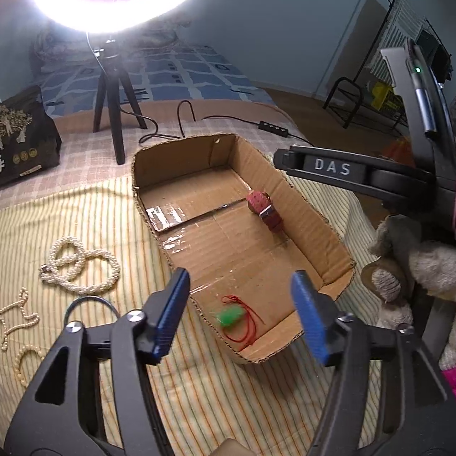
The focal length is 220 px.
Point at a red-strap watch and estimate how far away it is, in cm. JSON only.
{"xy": [260, 204], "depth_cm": 28.3}
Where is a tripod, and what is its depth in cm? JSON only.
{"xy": [113, 72], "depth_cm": 23.7}
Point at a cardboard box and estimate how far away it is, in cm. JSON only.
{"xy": [191, 184], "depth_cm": 31.0}
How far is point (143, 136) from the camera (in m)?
0.359
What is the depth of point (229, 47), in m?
1.280
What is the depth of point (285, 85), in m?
1.710
